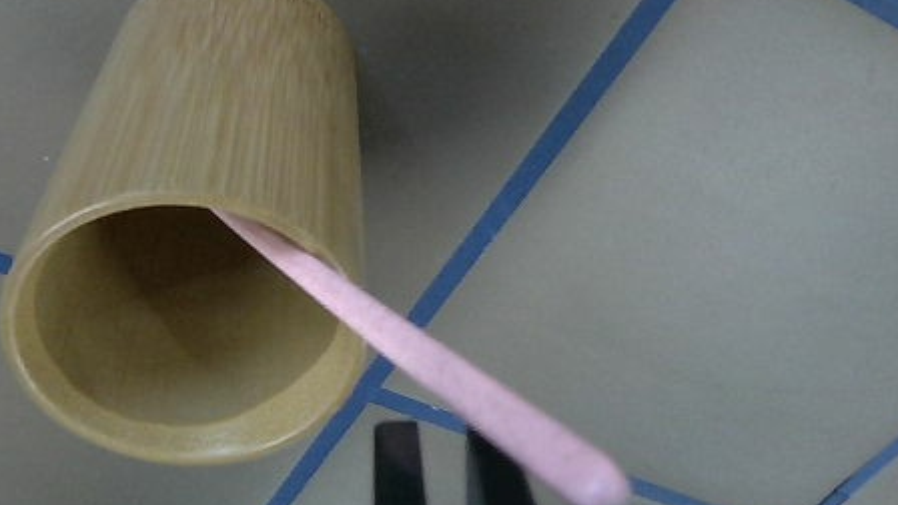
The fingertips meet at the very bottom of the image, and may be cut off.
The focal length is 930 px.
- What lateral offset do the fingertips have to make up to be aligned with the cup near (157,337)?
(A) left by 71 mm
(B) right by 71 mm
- (A) left by 71 mm
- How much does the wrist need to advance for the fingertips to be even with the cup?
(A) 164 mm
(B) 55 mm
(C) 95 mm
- (C) 95 mm
